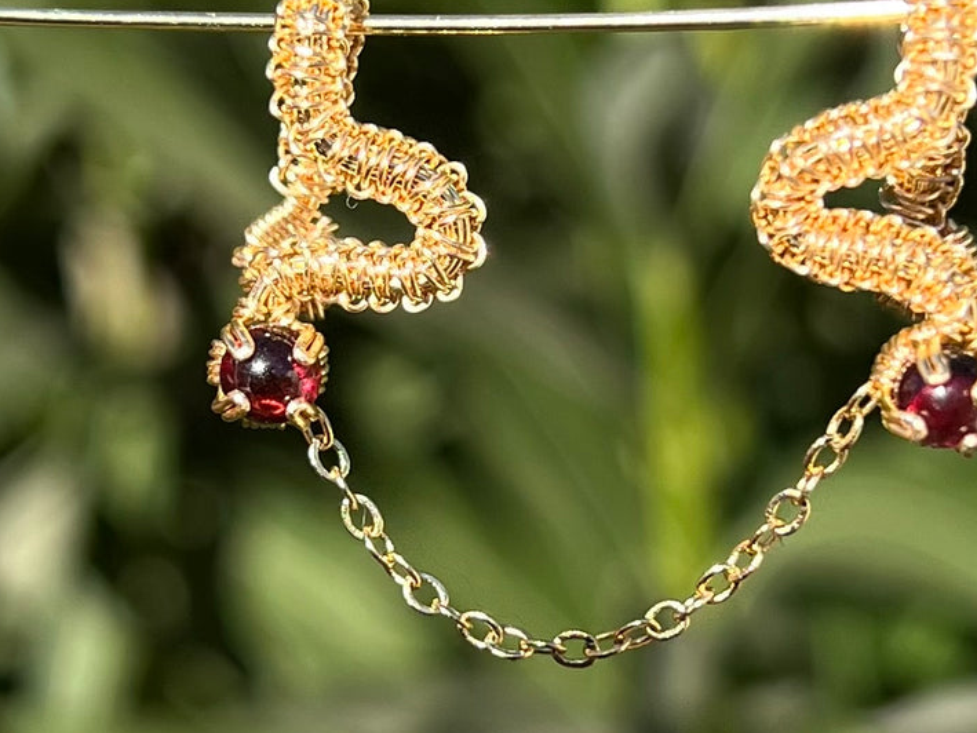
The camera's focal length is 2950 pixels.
How much more depth does the point at column 210, row 87 have than the gold jewelry at pixel column 787, row 219, in inches? A rough figure will do. Return JSON.
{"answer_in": 2}
distance from camera to the snake-shaped jewelry piece at pixel column 914, row 223, in inches? A rough figure will do. Return JSON.
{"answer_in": 5}
how far away is the red garnet stone at pixel column 270, row 375 from the camera in this shot
(in inches) A rough figure will do. Return JSON.
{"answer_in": 5}
how far away is the point at column 254, row 183 from the camera in this shot
(in inches) A rough figure will do. Return JSON.
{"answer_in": 7}
Please compare the point at column 626, row 507 and the point at column 961, row 28 and say which is nearer to the camera. Return JSON.
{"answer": "point at column 961, row 28"}
what's the real distance the gold jewelry at pixel column 787, row 219 to the red garnet stone at pixel column 270, row 375
(in inches) A rough figure will do. Return JSON.
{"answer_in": 1}
